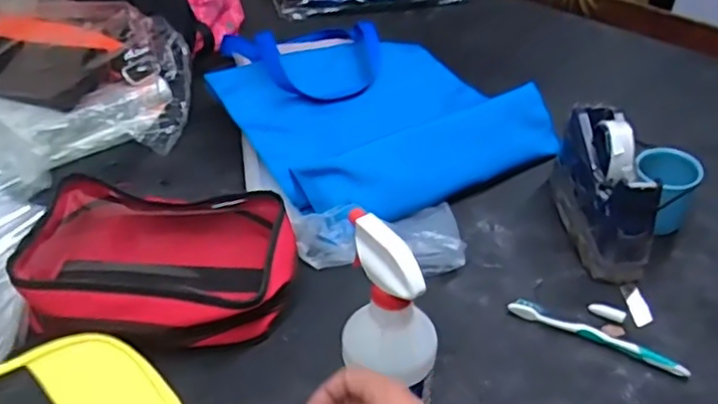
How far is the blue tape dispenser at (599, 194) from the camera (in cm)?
73.6
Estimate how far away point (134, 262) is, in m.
0.606
